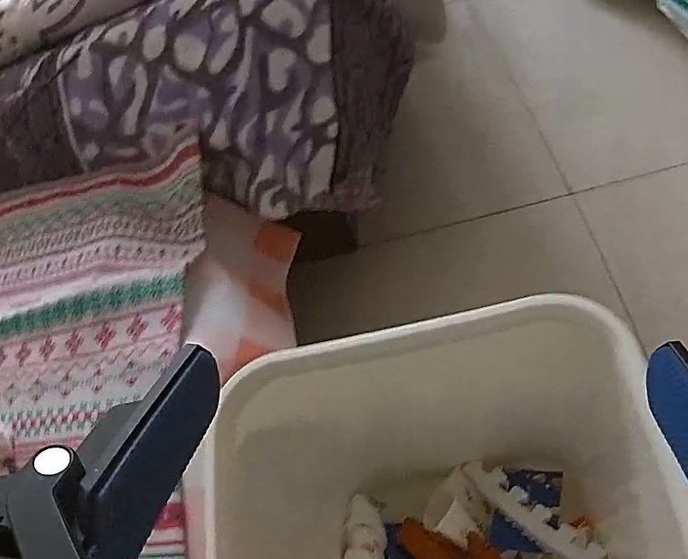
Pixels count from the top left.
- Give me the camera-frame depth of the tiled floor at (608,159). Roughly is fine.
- In camera coordinates, the tiled floor at (608,159) has a depth of 63 centimetres.
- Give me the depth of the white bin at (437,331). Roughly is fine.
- In camera coordinates, the white bin at (437,331) has a depth of 27 centimetres.
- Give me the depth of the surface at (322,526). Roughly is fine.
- In camera coordinates, the surface at (322,526) has a depth of 36 centimetres.
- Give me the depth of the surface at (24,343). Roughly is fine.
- In camera coordinates, the surface at (24,343) has a depth of 36 centimetres.
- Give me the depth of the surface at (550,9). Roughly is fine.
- In camera coordinates, the surface at (550,9) has a depth of 87 centimetres.
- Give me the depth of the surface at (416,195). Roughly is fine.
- In camera coordinates, the surface at (416,195) has a depth of 69 centimetres.
